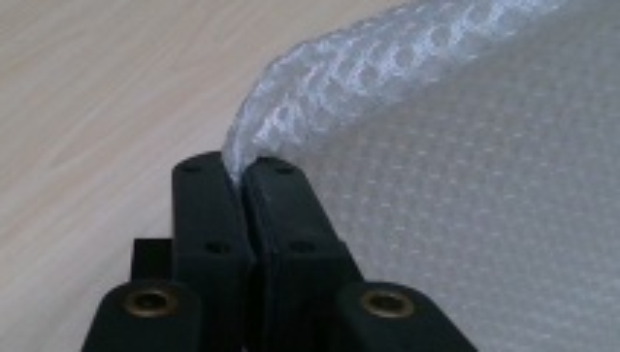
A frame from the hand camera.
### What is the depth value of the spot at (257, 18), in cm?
31.7cm

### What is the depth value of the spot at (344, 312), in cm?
7.2cm

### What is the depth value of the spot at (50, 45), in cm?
30.9cm

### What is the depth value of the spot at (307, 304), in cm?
8.0cm

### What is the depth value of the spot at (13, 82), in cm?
29.8cm

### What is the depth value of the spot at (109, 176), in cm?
27.7cm

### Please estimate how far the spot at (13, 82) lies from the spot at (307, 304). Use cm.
27.1cm

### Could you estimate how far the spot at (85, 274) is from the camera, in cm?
25.6cm

